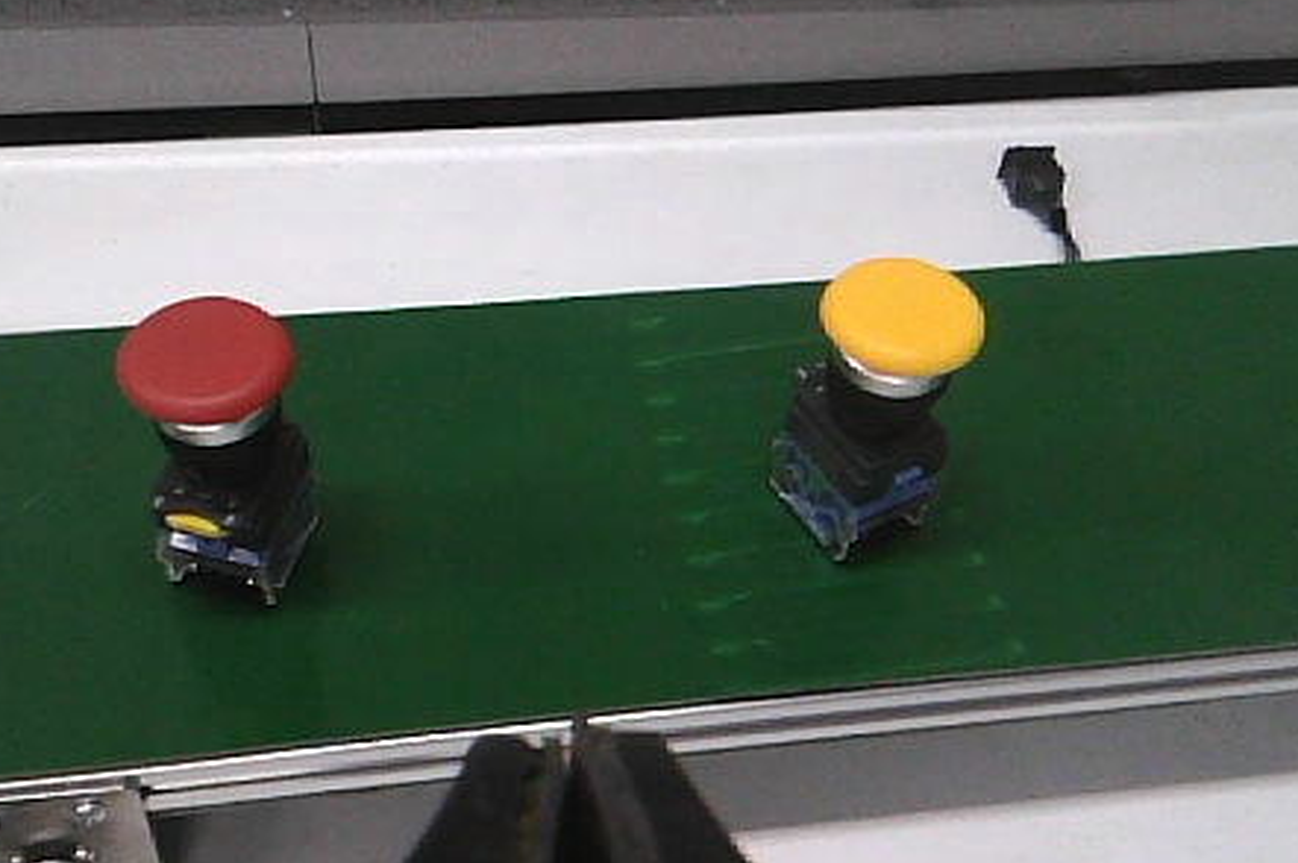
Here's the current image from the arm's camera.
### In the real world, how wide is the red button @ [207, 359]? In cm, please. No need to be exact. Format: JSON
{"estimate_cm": 4}

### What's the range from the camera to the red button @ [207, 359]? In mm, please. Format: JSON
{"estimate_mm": 317}

